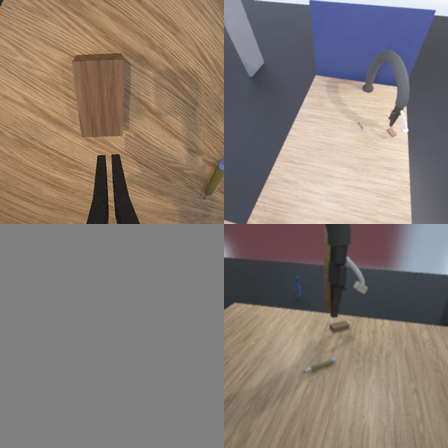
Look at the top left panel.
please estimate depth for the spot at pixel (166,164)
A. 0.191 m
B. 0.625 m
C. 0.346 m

A.

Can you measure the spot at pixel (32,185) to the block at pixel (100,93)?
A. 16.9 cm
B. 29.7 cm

A.

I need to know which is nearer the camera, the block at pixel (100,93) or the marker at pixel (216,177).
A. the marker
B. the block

B.

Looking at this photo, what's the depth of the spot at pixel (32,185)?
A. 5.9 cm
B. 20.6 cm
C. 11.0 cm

B.

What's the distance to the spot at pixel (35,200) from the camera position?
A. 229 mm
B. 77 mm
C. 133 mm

A.

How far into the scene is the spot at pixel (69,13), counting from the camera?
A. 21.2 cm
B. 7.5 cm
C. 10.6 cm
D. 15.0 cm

C.

